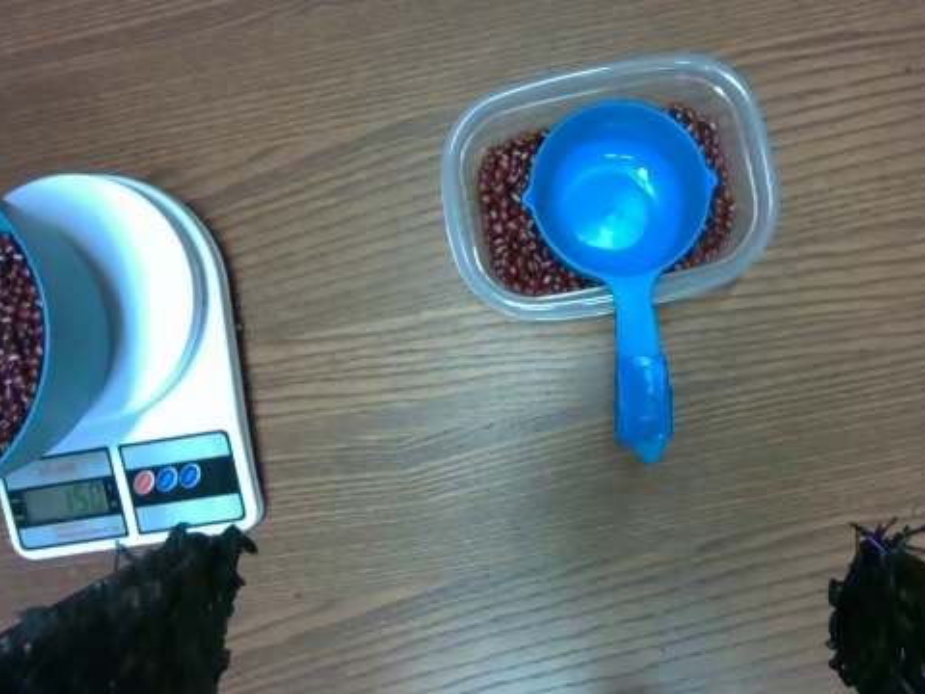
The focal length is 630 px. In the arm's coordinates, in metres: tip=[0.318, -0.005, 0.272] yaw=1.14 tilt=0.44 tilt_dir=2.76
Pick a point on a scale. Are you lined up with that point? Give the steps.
Scale: pixel (151, 469)
Spot straight below the gripper: (558, 409)
Offset right in the picture ≈ -0.240 m
Offset up in the picture ≈ -0.036 m
Picture right, in the arm's axes = (cos(yaw), sin(yaw)) = (cos(1.14), sin(1.14)) = (0.418, 0.909)
Picture up, in the arm's axes = (-sin(yaw), cos(yaw)) = (-0.909, 0.418)
Move = offset right × picture right + offset up × picture up = -0.240 × (0.418, 0.909) + (-0.036) × (-0.909, 0.418) = (-0.068, -0.233) m
New position = tip + move = (0.318, -0.005) + (-0.068, -0.233) = (0.250, -0.238) m
Distance to move = √((-0.068)² + (-0.233)²) = 0.243 m
Lined up (within 0.02 m)? 0.243 ≥ 0.02, so no
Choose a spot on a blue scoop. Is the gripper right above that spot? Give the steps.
Blue scoop: pixel (621, 180)
Spot straight below the gripper: (558, 409)
Offset right in the picture ≈ 0.034 m
Offset up in the picture ≈ 0.128 m
Picture right, in the arm's axes = (cos(yaw), sin(yaw)) = (cos(1.14), sin(1.14)) = (0.418, 0.909)
Picture up, in the arm's axes = (-sin(yaw), cos(yaw)) = (-0.909, 0.418)
Move = offset right × picture right + offset up × picture up = 0.034 × (0.418, 0.909) + 0.128 × (-0.909, 0.418) = (-0.102, 0.084) m
New position = tip + move = (0.318, -0.005) + (-0.102, 0.084) = (0.216, 0.079) m
Distance to move = √((-0.102)² + 0.084²) = 0.132 m
Lined up (within 0.02 m)? 0.132 ≥ 0.02, so no
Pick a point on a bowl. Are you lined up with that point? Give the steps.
Bowl: pixel (687, 78)
Spot straight below the gripper: (558, 409)
Offset right in the picture ≈ 0.063 m
Offset up in the picture ≈ 0.170 m
Picture right, in the arm's axes = (cos(yaw), sin(yaw)) = (cos(1.14), sin(1.14)) = (0.418, 0.909)
Picture up, in the arm's axes = (-sin(yaw), cos(yaw)) = (-0.909, 0.418)
Move = offset right × picture right + offset up × picture up = 0.063 × (0.418, 0.909) + 0.170 × (-0.909, 0.418) = (-0.128, 0.128) m
New position = tip + move = (0.318, -0.005) + (-0.128, 0.128) = (0.190, 0.123) m
Distance to move = √((-0.128)² + 0.128²) = 0.181 m
Lined up (within 0.02 m)? 0.181 ≥ 0.02, so no
